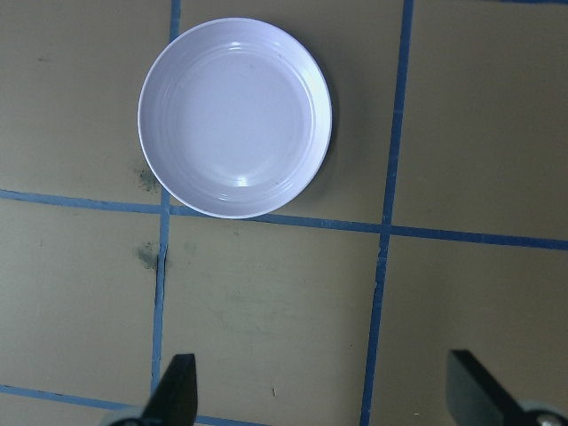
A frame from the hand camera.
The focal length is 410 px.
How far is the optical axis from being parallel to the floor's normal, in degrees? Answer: 9
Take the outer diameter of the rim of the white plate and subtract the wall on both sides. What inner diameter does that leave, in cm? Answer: 19
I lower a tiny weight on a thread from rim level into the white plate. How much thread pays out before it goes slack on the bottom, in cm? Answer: 2
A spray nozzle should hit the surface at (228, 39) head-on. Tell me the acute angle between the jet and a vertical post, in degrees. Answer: 39
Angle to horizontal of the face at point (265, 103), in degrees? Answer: 0
